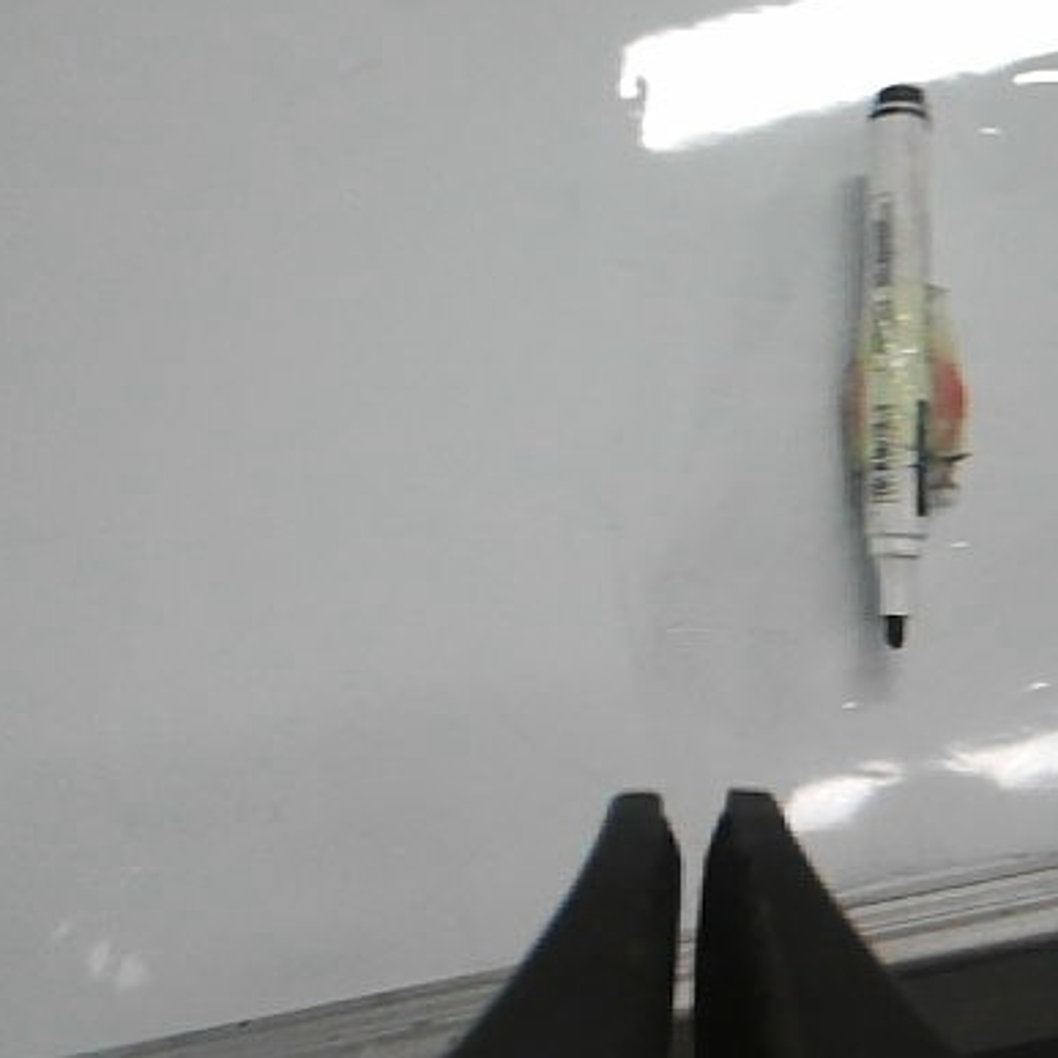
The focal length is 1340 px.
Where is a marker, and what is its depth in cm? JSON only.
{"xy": [903, 381], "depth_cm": 32.0}
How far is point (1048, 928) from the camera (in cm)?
31.5
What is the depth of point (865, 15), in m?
0.363
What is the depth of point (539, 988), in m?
0.081
